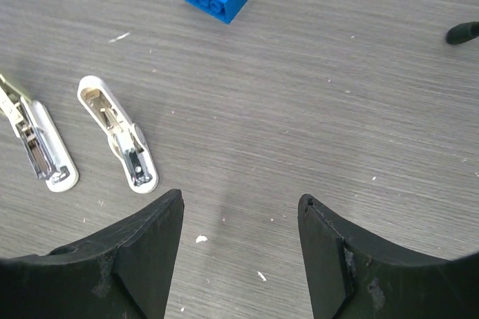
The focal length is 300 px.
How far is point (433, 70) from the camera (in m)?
0.301
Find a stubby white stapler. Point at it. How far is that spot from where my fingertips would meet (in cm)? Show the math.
Where the fingertips would meet: at (238, 200), depth ≈ 14.9 cm
Stubby white stapler: at (126, 138), depth ≈ 28.1 cm
Ahead = object depth - fingertip depth = 28.1 - 14.9 = 13.2 cm
Right of the fingertips ≈ -10.9 cm
Down from the fingertips ≈ -4.4 cm
Total distance = √(ahead² + right² + down²) = √(13.2² + (-10.9)² + (-4.4)²) = 17.7 cm
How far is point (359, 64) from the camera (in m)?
0.308
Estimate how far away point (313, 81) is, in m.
0.306
